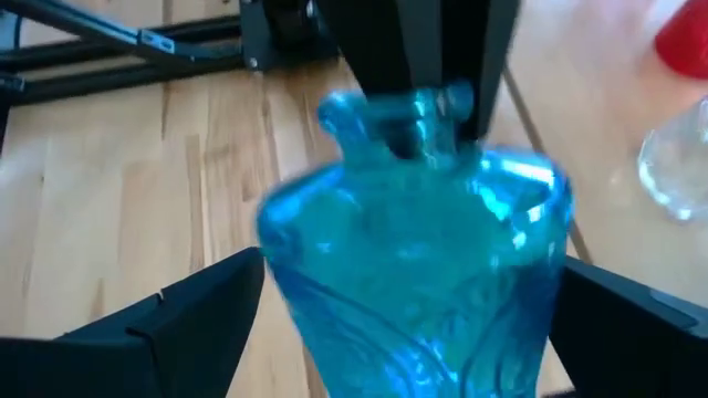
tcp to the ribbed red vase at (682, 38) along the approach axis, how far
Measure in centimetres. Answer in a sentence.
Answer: Counting only the direction the gripper points, the ribbed red vase at (682, 38) is ahead of the jaw tips by 18.2 centimetres.
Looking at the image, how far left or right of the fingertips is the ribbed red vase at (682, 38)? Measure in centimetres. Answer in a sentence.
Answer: The lateral move that lines the hand up with the ribbed red vase at (682, 38) is 21.7 centimetres to the right.
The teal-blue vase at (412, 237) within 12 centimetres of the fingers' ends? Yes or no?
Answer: yes
